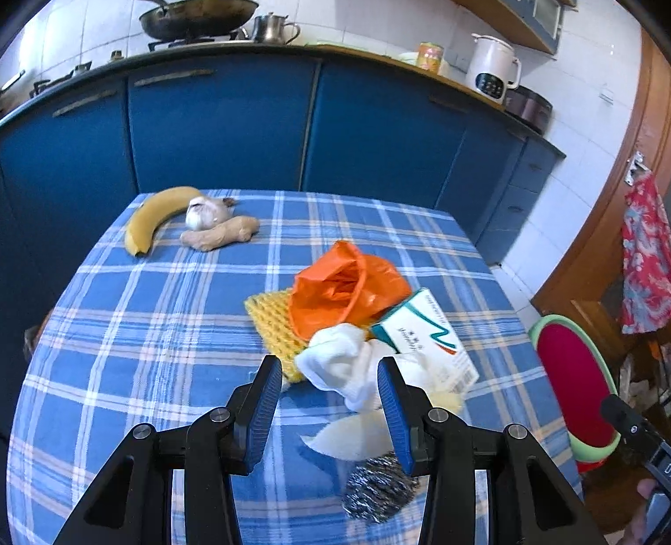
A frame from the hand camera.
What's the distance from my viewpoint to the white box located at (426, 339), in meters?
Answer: 0.18 meters
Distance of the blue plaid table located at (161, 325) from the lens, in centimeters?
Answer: 20 centimeters
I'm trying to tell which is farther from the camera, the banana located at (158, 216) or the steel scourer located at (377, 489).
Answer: the banana
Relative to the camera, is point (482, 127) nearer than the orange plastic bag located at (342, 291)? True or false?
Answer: false
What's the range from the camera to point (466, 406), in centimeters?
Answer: 19 centimeters
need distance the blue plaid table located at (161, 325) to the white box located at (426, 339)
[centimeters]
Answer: 22 centimeters
